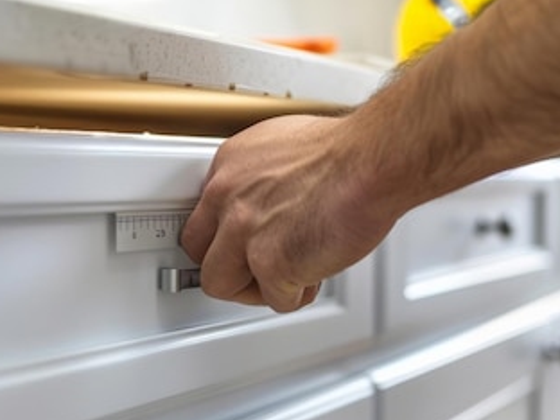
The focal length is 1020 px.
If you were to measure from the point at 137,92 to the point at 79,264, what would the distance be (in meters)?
0.10

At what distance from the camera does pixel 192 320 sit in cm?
52

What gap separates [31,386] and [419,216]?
1.33ft

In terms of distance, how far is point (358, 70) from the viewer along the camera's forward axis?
2.18ft

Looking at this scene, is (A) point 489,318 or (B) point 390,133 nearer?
(B) point 390,133

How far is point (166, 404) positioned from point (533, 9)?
25cm

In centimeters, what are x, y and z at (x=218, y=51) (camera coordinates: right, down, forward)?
(-3, -8, 51)

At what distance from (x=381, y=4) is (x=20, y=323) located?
4.59ft

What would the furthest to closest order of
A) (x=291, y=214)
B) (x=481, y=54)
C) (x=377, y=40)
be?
(x=377, y=40) → (x=291, y=214) → (x=481, y=54)

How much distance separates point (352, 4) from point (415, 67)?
3.88ft

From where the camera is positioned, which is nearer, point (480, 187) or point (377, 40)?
point (480, 187)

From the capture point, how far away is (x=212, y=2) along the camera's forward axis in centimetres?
125

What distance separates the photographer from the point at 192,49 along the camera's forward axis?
49cm

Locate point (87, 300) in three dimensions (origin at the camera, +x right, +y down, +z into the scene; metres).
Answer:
(-0.08, 0.04, 0.45)

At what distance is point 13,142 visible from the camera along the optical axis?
400mm

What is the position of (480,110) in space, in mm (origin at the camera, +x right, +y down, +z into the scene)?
(83, -41, 430)

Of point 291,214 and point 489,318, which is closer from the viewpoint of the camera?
point 291,214

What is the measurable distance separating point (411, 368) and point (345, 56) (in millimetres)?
270

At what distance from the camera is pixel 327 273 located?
0.51 meters

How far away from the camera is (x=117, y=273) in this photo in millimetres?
467

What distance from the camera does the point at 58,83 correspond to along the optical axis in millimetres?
444

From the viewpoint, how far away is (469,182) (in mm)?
474

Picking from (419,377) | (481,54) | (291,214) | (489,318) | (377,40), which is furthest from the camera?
(377,40)
